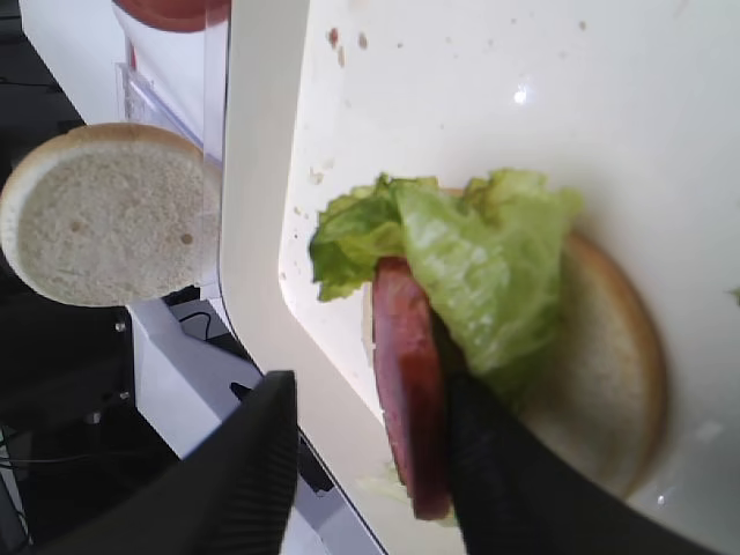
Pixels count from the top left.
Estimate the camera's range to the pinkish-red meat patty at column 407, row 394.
approximately 11.4 cm
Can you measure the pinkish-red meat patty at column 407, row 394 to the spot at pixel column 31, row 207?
approximately 18.0 cm
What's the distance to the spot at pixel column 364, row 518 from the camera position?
approximately 19.1 cm
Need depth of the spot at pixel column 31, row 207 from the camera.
approximately 21.9 cm
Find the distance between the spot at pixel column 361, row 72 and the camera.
approximately 17.6 cm
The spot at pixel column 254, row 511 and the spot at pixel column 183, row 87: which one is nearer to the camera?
the spot at pixel column 254, row 511
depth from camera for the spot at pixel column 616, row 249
approximately 12.0 cm
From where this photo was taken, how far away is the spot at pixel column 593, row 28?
approximately 11.4 cm
